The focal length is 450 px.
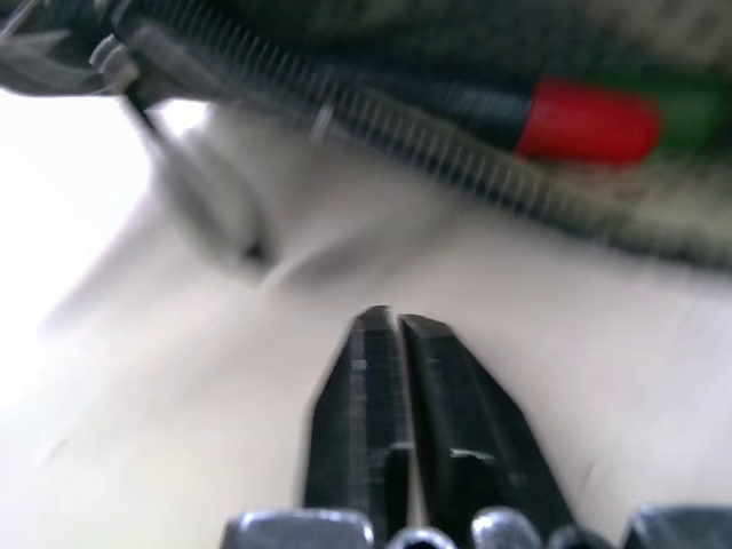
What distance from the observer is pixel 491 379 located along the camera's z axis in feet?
0.234

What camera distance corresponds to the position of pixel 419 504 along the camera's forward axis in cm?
6.9

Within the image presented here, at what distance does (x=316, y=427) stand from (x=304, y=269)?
2.29 inches

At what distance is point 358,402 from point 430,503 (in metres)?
0.019

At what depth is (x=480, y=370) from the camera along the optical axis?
7.3 cm

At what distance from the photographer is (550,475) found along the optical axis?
61 mm

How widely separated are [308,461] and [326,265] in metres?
0.060

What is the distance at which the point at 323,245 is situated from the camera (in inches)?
4.66

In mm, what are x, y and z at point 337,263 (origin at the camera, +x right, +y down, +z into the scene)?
(-6, -3, 115)

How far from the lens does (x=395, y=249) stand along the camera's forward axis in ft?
0.356

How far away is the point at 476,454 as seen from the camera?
0.202 ft

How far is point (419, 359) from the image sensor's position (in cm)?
7.5

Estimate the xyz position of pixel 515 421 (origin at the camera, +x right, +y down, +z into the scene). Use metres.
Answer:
(0.023, 0.022, 0.066)

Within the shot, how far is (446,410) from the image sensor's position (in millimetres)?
66

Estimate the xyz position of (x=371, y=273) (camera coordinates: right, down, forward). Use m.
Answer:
(0.002, 0.000, 0.110)
